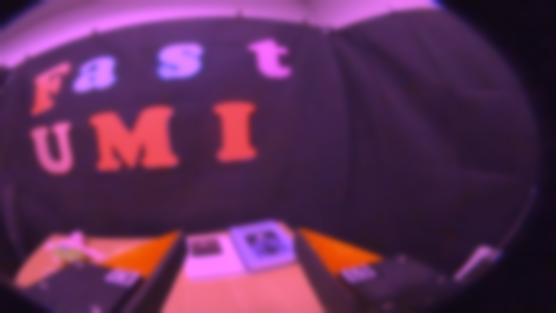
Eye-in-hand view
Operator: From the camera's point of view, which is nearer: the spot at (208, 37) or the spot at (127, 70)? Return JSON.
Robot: {"estimate": "spot at (127, 70)"}
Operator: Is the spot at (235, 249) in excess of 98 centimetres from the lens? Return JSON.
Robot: {"estimate": false}
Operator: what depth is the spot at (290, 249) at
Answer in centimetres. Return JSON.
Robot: {"estimate_cm": 60.1}
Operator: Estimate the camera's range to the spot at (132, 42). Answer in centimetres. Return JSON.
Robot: {"estimate_cm": 63.5}
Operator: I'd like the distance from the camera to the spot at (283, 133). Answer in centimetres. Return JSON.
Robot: {"estimate_cm": 93.1}
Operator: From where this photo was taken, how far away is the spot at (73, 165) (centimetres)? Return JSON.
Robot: {"estimate_cm": 57.7}
